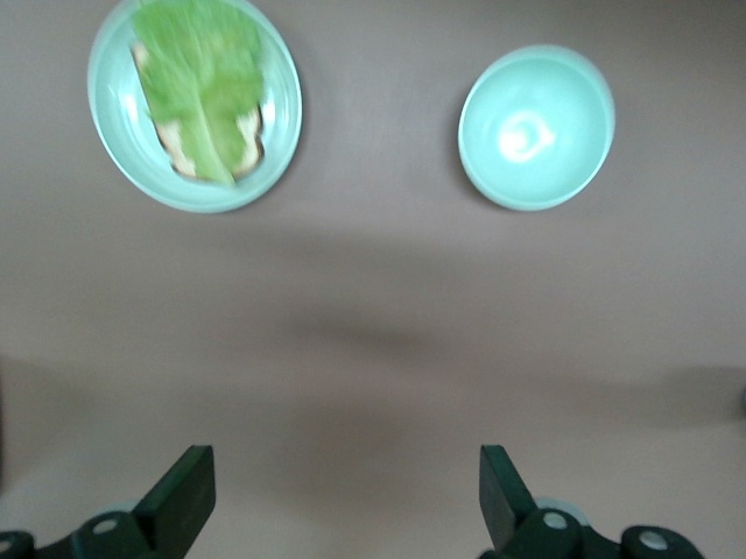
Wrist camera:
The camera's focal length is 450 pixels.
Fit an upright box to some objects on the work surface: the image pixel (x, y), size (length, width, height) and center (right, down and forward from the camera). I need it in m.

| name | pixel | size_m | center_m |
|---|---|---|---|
| turquoise bowl | [534, 129] | [0.138, 0.133, 0.050] | [0.148, -0.139, 0.427] |

